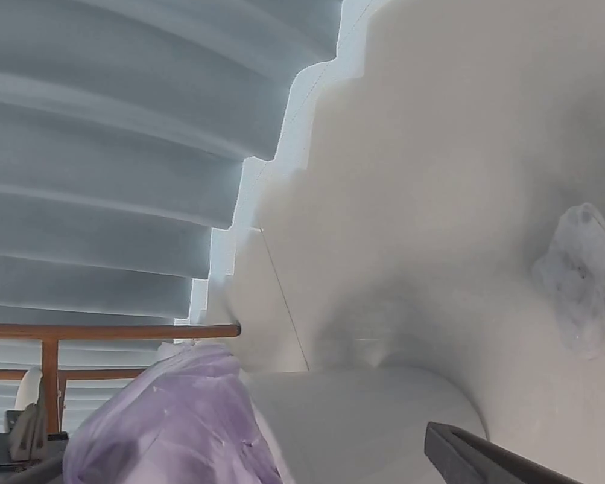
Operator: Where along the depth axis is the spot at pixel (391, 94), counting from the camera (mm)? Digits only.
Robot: 411
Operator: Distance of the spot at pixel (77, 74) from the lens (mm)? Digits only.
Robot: 365
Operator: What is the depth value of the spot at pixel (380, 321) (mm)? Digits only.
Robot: 373
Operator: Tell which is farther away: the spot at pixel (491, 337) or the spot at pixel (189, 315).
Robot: spot at pixel (189, 315)
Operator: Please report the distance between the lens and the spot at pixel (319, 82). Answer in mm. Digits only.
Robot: 547
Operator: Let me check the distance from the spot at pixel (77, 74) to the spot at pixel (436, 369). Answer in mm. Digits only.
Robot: 606
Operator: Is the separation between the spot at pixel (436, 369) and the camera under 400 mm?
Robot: yes
